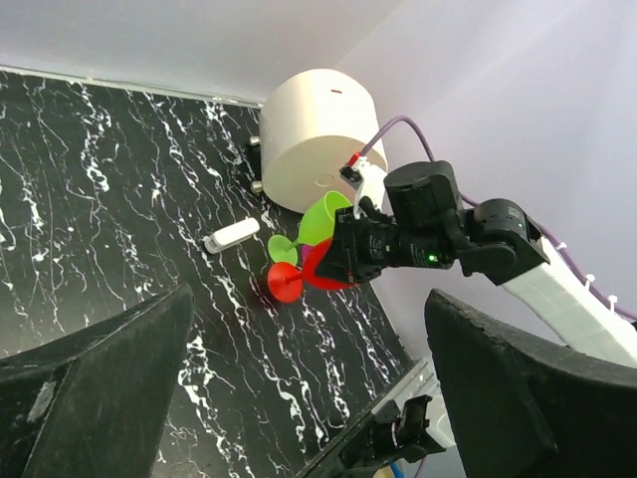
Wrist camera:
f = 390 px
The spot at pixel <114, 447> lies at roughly 0.092 m from the camera.
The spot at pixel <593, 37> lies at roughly 0.641 m from the camera.
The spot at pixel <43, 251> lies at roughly 0.474 m from the camera.
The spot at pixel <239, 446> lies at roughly 0.537 m from the camera.
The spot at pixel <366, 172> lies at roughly 0.482 m from the camera.
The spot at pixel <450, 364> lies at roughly 0.118 m from the camera.
